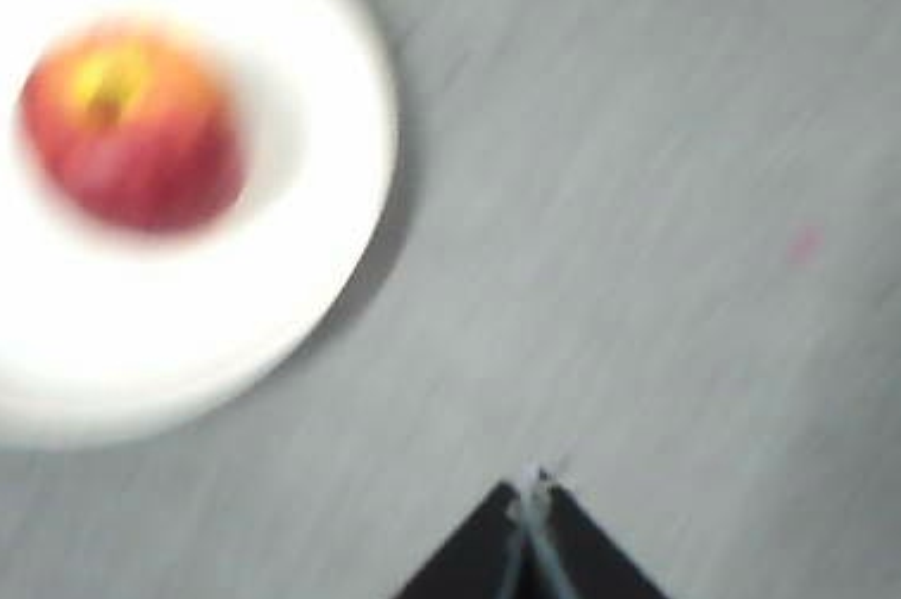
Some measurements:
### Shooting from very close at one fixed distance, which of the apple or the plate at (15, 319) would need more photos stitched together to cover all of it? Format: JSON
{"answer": "the plate"}

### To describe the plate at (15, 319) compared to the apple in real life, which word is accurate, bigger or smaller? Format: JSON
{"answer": "bigger"}

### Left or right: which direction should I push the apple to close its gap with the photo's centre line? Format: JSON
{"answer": "right"}

